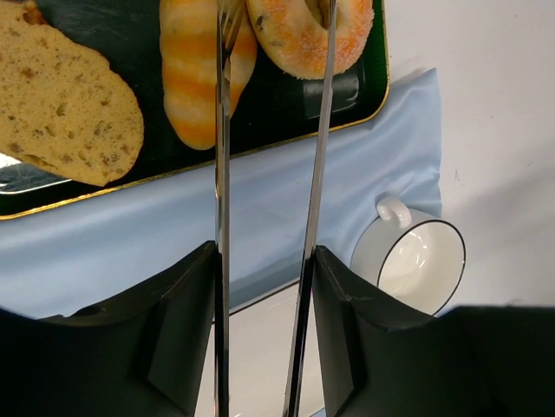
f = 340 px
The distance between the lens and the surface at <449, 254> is 0.339 metres.
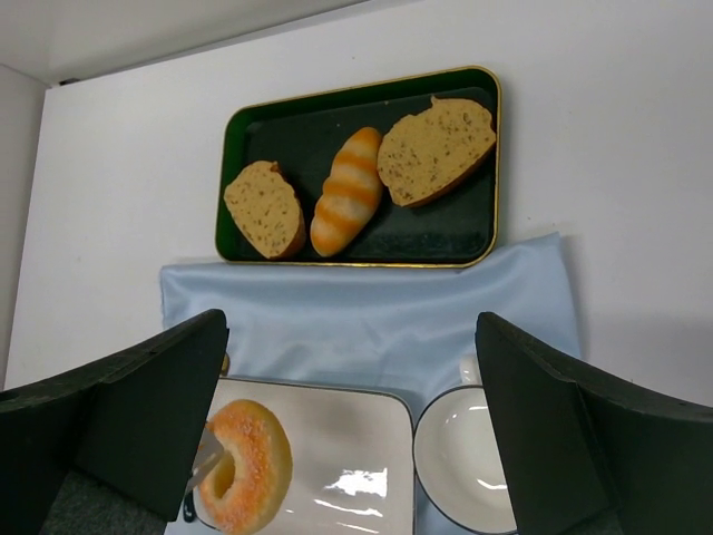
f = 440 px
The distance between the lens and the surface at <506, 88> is 0.393 metres.
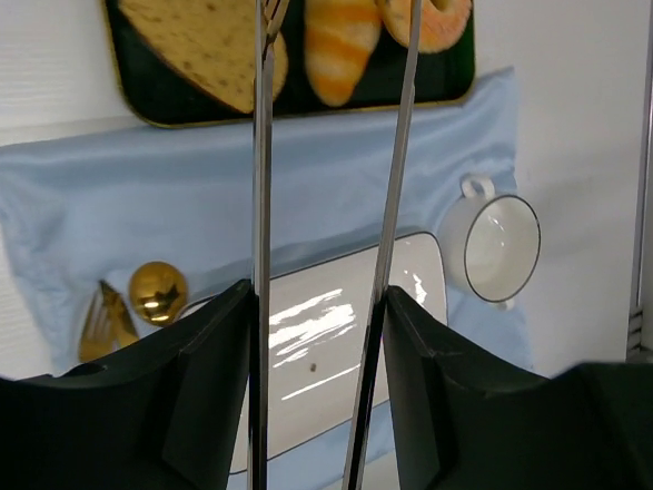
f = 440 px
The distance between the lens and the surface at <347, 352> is 0.411 metres.
